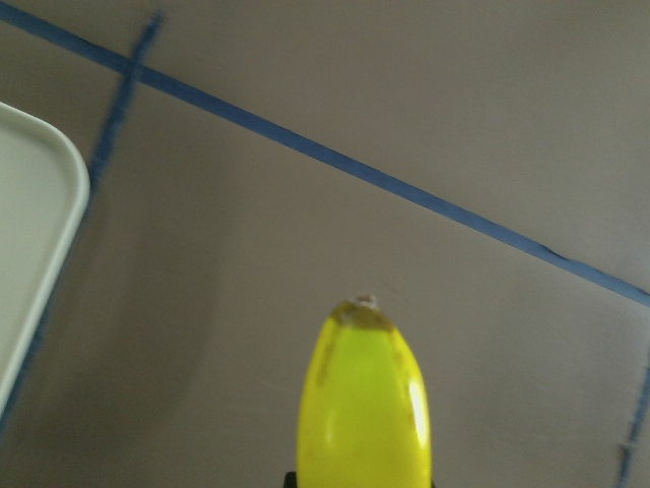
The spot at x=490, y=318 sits 32.5 centimeters from the camera.
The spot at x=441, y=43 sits 32.0 centimeters from the camera.
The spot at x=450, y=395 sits 31.8 centimeters from the camera.
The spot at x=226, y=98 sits 28.9 centimeters from the camera.
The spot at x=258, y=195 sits 29.2 centimeters from the camera.
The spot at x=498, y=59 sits 32.9 centimeters from the camera.
